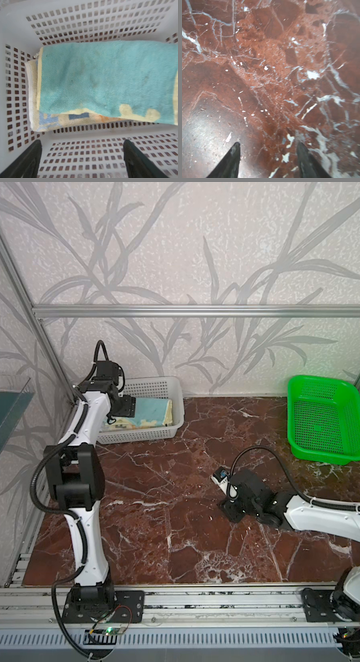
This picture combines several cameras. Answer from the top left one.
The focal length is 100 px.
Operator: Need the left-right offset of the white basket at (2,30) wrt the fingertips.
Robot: About 12.6 cm left, I think.
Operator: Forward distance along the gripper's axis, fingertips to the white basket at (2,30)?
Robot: The white basket at (2,30) is 12.1 cm ahead.
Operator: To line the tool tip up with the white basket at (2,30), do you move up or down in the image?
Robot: Should be up.
